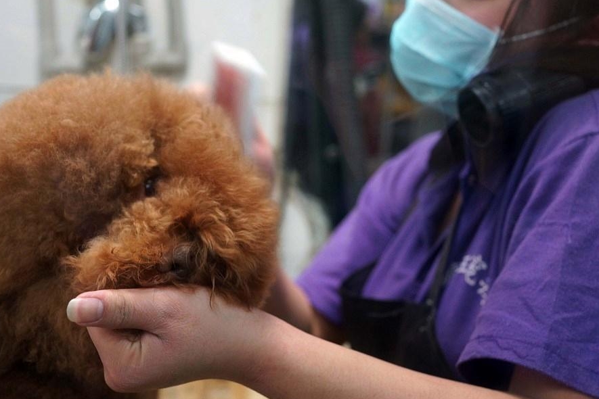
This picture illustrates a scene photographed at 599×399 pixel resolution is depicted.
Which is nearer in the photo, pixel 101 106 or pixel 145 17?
pixel 101 106

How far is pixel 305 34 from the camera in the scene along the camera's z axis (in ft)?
5.29

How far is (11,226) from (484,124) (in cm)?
49

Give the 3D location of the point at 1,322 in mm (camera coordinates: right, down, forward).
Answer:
(-266, 110, 572)

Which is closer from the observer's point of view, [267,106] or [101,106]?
[101,106]

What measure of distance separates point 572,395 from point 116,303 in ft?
1.33

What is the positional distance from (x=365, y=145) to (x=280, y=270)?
85cm

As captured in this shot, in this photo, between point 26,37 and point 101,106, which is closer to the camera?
point 101,106

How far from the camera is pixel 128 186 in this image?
57 cm

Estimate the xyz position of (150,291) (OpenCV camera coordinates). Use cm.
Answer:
(-12, 7, 51)

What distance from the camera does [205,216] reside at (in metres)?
0.54

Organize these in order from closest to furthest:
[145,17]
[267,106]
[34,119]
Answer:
1. [34,119]
2. [145,17]
3. [267,106]

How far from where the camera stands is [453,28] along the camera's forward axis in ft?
2.60

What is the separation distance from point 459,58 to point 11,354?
605mm

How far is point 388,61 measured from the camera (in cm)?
151

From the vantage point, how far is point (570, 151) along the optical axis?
64cm

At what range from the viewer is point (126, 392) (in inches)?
22.4

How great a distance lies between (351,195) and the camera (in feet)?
5.48

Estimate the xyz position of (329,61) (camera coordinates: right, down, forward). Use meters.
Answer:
(0.08, -0.35, 1.60)

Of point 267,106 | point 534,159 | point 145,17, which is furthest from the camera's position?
point 267,106

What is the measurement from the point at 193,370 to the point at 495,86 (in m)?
0.44

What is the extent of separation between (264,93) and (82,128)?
1091 mm

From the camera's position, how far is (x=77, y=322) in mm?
473
